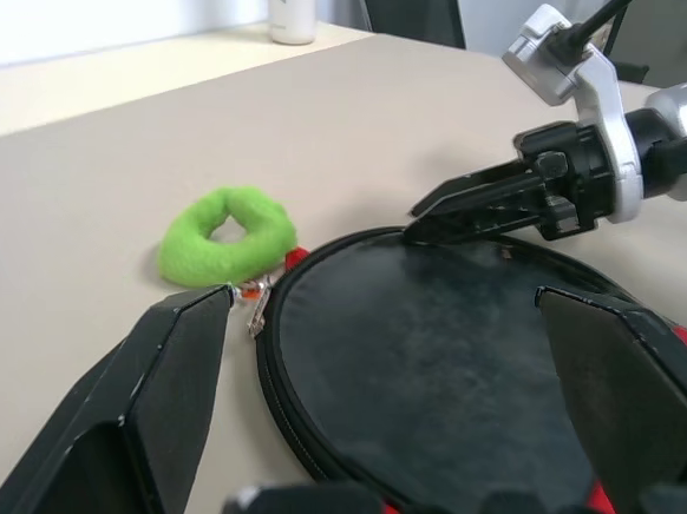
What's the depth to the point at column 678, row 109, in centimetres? 23.1 centimetres
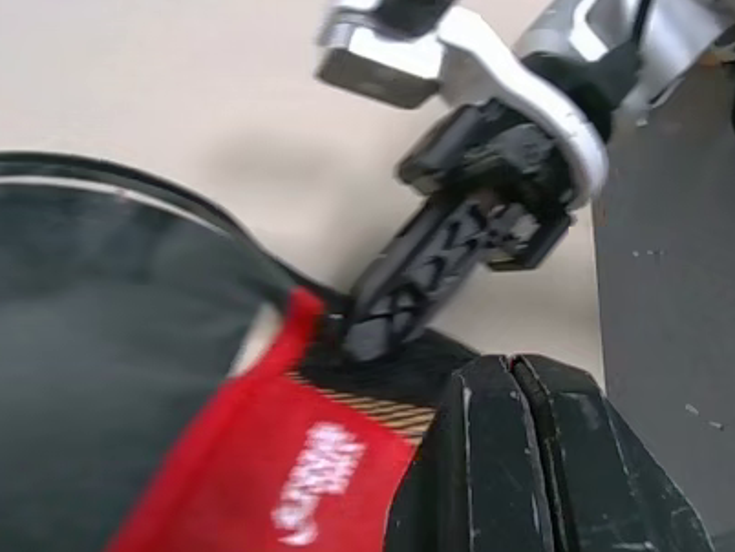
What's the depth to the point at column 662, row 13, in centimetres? 27.4 centimetres
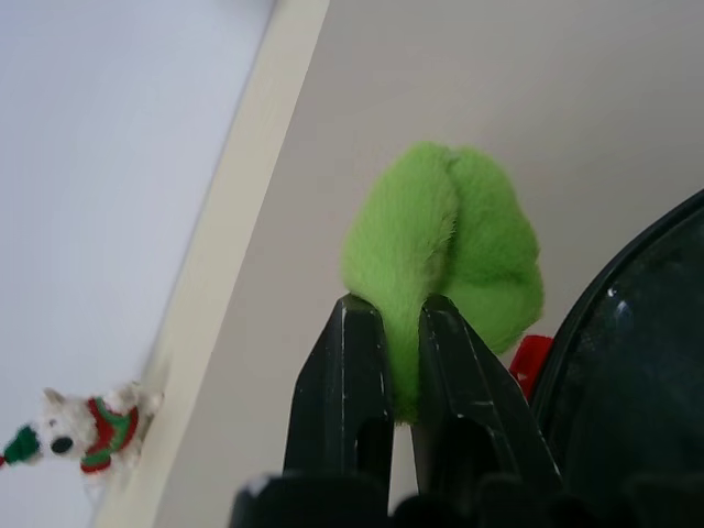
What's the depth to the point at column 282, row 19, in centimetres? 63.5 centimetres
